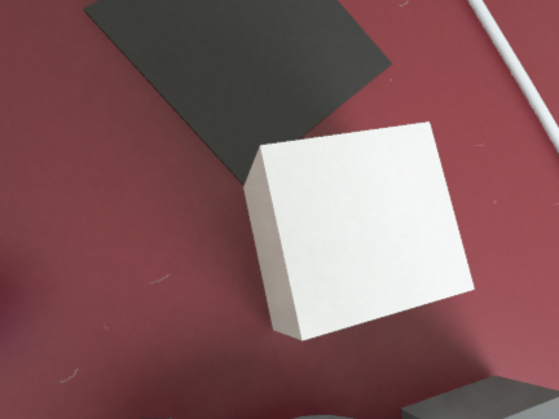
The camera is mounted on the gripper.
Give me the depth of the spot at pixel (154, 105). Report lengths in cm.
I'd say 20.4 cm.
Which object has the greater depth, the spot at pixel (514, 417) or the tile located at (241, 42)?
The tile located at (241, 42) is deeper.
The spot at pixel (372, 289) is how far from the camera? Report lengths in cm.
The depth is 14.5 cm.
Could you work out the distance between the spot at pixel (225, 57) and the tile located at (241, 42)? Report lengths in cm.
Somewhere around 1.0 cm.
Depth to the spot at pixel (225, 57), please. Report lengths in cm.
21.0 cm, roughly.
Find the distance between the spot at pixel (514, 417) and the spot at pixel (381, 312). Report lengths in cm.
Best guess: 6.3 cm.
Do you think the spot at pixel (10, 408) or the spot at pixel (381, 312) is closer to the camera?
The spot at pixel (381, 312) is closer.
